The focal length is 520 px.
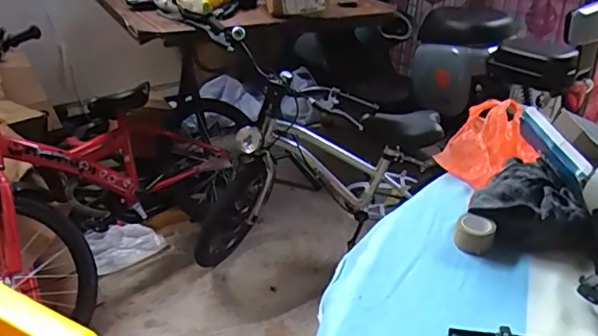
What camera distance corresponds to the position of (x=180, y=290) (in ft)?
5.578

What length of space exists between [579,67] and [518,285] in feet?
4.925

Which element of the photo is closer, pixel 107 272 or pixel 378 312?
pixel 378 312

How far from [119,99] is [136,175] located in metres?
0.287

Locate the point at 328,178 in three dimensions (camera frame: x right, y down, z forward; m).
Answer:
(0.095, 0.034, 1.692)

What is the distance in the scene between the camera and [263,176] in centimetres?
167.2

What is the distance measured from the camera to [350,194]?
1739 mm

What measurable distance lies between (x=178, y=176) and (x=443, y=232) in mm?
1413

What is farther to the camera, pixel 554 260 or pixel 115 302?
pixel 115 302

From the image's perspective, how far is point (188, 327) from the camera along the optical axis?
1.569 meters

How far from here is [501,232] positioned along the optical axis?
0.522 metres

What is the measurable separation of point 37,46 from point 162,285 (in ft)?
4.687

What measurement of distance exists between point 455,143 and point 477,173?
0.221 feet

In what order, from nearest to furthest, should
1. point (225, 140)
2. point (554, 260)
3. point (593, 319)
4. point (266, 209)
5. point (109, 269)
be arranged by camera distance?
point (593, 319) < point (554, 260) < point (109, 269) < point (266, 209) < point (225, 140)

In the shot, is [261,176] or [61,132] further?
[61,132]

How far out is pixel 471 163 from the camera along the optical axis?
663 millimetres

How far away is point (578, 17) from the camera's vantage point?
64.58 inches

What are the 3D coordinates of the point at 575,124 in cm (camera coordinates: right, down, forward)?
(31.5, -4.9, 59.4)

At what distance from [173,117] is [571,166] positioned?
5.855 ft

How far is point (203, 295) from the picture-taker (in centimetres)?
169.5

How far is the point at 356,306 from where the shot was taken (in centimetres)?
46.3

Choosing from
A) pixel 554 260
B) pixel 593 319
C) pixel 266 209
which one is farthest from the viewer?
pixel 266 209

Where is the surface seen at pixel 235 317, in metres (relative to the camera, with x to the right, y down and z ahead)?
(-0.197, 0.466, 1.623)
